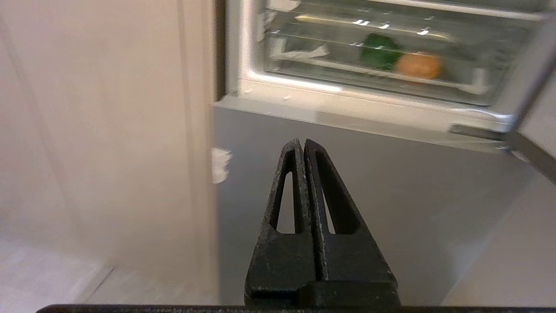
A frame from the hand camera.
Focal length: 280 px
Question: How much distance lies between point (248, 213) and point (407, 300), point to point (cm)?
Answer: 45.2 cm.

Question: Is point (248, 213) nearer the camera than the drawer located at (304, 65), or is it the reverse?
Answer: The drawer located at (304, 65).

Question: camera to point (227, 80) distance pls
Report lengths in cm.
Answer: 58.0 cm.

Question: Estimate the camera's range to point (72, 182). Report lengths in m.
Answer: 0.875 m.

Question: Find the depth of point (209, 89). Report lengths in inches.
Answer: 24.4 in.

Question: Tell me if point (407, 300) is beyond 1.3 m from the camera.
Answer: Nope.

